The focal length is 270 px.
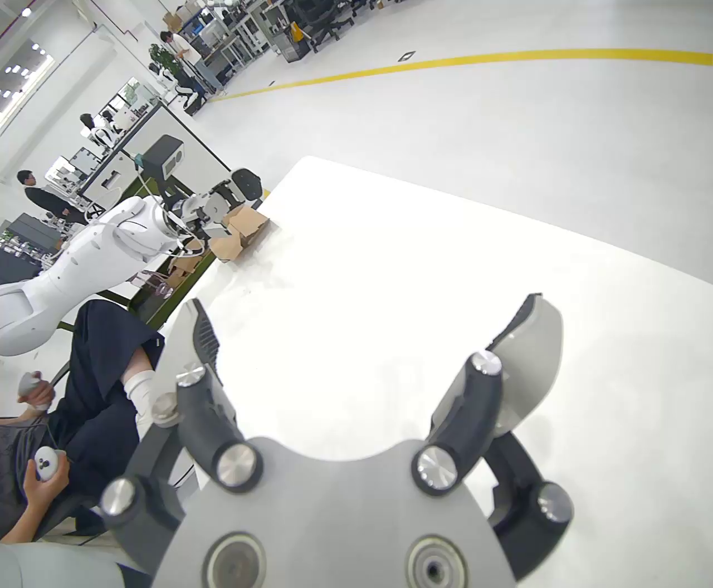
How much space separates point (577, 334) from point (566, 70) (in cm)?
176.6

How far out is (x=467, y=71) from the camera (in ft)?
5.35

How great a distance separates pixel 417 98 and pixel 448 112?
365 millimetres

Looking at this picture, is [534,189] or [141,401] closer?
[141,401]

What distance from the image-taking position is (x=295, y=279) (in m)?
0.50

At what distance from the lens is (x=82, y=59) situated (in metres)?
4.30

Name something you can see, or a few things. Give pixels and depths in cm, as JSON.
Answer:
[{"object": "carton", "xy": [243, 233], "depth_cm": 60.4}]

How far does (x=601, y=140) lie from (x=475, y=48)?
1295 mm

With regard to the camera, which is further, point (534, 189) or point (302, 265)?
point (534, 189)

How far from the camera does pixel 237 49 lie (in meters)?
4.20

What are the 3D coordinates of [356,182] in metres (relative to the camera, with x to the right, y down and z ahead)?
(0.018, -0.208, 0.549)

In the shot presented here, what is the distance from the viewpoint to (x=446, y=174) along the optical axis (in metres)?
1.29

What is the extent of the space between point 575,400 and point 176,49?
19.956 ft

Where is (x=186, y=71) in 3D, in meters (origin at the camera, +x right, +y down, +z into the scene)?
(-2.656, -3.483, 4.113)

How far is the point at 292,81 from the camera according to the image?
123.02 inches

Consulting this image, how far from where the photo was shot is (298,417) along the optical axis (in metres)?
0.36

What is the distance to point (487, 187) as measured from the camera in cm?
113.7

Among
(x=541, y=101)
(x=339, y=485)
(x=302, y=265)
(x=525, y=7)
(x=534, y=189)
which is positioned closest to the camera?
(x=339, y=485)
